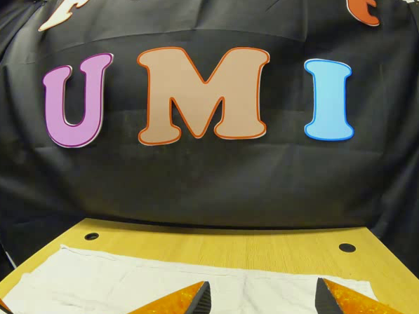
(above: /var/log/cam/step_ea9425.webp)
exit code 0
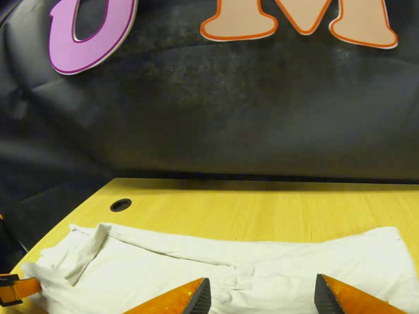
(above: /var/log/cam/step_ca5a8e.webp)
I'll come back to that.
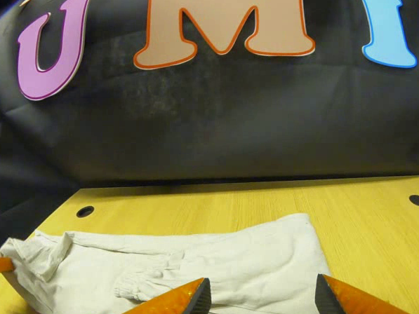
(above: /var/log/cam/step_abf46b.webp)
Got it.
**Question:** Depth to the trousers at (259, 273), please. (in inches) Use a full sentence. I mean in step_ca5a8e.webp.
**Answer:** The camera is separated from the trousers at (259, 273) by 9.1 in.

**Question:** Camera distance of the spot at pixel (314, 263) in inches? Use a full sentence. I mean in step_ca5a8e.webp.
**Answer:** The scene depth at the spot at pixel (314, 263) is 8.5 in.

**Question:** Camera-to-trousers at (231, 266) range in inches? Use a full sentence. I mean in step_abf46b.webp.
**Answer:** Looking through the camera, the trousers at (231, 266) are about 10.2 in away.

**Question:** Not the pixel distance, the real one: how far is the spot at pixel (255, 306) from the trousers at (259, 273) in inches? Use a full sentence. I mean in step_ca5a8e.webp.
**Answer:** As the crow flies, the spot at pixel (255, 306) to the trousers at (259, 273) is 2.2 in.

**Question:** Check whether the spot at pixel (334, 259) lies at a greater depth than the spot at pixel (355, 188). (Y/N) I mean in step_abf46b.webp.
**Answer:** N

